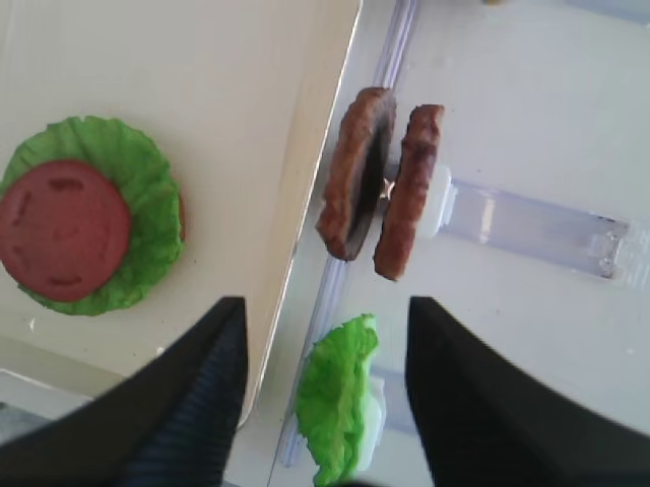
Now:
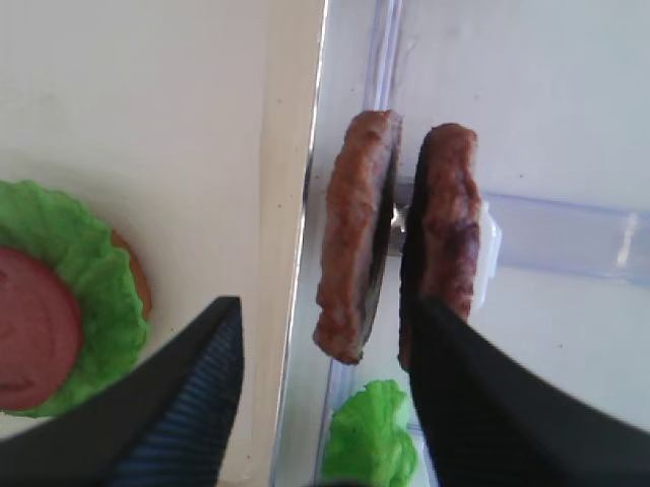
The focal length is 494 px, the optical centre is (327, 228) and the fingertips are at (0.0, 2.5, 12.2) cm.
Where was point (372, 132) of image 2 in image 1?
[375, 93]
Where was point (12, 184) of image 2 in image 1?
[105, 120]
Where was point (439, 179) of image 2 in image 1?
[415, 122]
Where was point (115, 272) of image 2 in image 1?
[166, 198]
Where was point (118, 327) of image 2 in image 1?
[157, 243]
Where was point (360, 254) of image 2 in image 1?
[357, 158]
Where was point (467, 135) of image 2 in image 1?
[438, 106]
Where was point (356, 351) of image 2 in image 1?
[346, 243]
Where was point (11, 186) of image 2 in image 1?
[104, 121]
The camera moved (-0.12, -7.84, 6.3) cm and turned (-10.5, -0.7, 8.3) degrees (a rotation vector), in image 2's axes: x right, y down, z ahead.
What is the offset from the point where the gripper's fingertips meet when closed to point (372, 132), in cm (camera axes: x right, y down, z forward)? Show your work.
In image 1: (375, 93)
Lens distortion: small
Corrected for the turn = (375, 93) rotated by (10.5, 0.7, -8.3) degrees = (356, -17)
Shift in y = -17 - 132 = -149 px
Pixels from centre = -17 - 228 = -245 px
Depth = (focal length * move down - pixels from centre * move ahead) / shift = (494 * (-7.84) - (-245) * 6.3) / (-149) = (-3872.96 - (-1543.5)) / (-149) = -2329.46 / (-149) = 15.6 cm
Right of the camera = (x - centre x) * depth / focal length = (372 - 327) * 15.6 / 494 = 1.4 cm
Down from the camera = (y - centre y) * depth / focal length = (132 - 228) * 15.6 / 494 = -3.0 cm
Offset = (right, down, depth) - fingertips = (1.4, -3.0, 15.6) - (0.0, 2.5, 12.2) = (1.4, -5.5, 3.4) cm
Is that point where the fingertips would close? no
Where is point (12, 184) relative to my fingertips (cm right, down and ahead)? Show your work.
In image 1: (105, 120)
Lens distortion: small
Corrected for the turn = (105, 120) rotated by (10.5, 0.7, -8.3) degrees = (80, 57)
Shift in y = 57 - 184 = -127 px
Pixels from centre = 57 - 228 = -171 px
Depth = (focal length * move down - pixels from centre * move ahead) / shift = (494 * (-7.84) - (-171) * 6.3) / (-127) = (-3872.96 - (-1077.3)) / (-127) = -2795.66 / (-127) = 22.0 cm
Right of the camera = (x - centre x) * depth / focal length = (12 - 327) * 22.0 / 494 = -14.0 cm
Down from the camera = (y - centre y) * depth / focal length = (184 - 228) * 22.0 / 494 = -2.0 cm
Offset = (right, down, depth) - fingertips = (-14.0, -2.0, 22.0) - (0.0, 2.5, 12.2) = (-14.0, -4.5, 9.8) cm
Is that point where the fingertips would close? no
